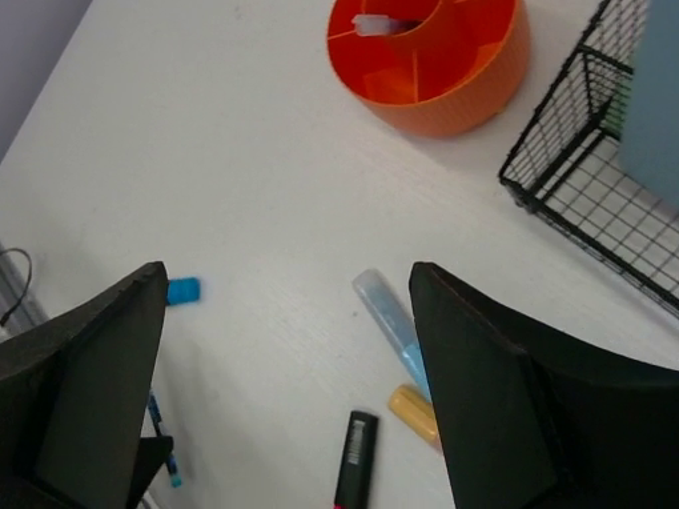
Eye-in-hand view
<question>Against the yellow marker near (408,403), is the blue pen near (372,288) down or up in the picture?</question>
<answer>up</answer>
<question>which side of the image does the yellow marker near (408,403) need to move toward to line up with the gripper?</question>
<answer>left</answer>
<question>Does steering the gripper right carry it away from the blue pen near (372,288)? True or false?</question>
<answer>false</answer>
